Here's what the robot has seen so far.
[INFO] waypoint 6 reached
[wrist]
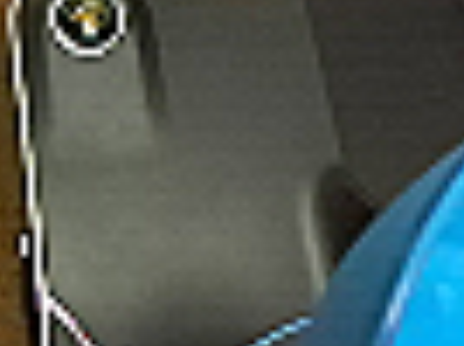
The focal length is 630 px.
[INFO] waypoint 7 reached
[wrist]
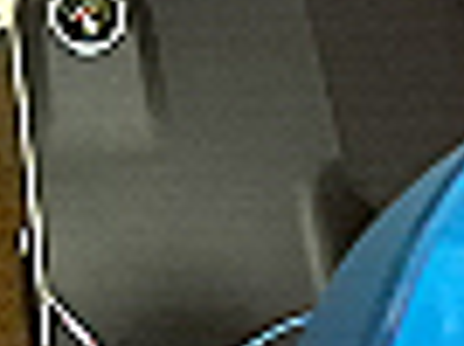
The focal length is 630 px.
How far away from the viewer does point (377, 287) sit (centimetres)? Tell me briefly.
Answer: Depth: 12.1 cm.
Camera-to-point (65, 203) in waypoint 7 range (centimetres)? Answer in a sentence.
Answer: It's 41.3 cm away.
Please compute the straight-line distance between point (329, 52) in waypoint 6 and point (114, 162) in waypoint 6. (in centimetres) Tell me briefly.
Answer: Estimated: 22.5 cm.
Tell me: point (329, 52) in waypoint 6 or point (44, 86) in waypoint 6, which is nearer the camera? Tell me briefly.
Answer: Going with point (44, 86) in waypoint 6.
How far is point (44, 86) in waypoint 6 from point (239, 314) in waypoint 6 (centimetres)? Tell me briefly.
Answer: Best guess: 20.9 cm.
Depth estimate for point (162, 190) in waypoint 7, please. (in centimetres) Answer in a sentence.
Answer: It's about 43.3 cm away.
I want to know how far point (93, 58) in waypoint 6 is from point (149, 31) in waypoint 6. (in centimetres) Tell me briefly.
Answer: Straight line: 4.8 cm.
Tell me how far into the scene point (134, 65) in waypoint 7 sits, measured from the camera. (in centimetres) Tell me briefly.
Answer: 45.2 cm from the camera.
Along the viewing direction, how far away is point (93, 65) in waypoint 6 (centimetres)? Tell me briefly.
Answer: About 45.0 cm from the camera.
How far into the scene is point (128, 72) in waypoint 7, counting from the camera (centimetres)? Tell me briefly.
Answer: 45.0 cm from the camera.
